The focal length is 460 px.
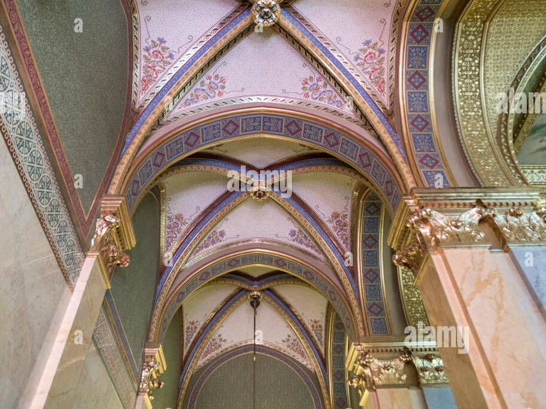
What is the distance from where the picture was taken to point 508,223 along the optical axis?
4.89 m

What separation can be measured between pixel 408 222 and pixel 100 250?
3.52 metres

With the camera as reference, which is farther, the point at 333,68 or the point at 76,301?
the point at 333,68

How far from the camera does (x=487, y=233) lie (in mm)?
4935

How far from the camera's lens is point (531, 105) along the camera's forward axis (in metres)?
6.55

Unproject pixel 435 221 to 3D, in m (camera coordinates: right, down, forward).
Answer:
(1.77, 0.19, 5.02)

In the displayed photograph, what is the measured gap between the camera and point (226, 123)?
704 centimetres

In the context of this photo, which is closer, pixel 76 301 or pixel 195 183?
pixel 76 301

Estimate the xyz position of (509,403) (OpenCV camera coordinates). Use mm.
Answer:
(1884, 1593, 3683)

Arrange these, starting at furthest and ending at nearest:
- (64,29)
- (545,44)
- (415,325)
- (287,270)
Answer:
(287,270), (415,325), (545,44), (64,29)

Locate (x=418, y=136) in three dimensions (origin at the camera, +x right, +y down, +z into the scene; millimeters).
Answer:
(1841, -860, 5841)

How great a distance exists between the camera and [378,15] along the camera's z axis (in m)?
6.42

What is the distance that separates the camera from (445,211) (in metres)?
5.15

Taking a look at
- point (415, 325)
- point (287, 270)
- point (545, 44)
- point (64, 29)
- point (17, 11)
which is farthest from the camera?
point (287, 270)

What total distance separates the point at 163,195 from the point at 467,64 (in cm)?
551

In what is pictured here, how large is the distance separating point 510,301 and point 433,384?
3.58m

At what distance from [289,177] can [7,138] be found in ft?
17.8

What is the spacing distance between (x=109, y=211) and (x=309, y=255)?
5.16m

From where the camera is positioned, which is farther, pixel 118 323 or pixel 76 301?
pixel 118 323

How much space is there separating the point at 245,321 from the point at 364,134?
771 centimetres

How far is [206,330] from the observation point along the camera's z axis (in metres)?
12.1

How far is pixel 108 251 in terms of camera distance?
205 inches

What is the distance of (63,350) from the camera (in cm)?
406
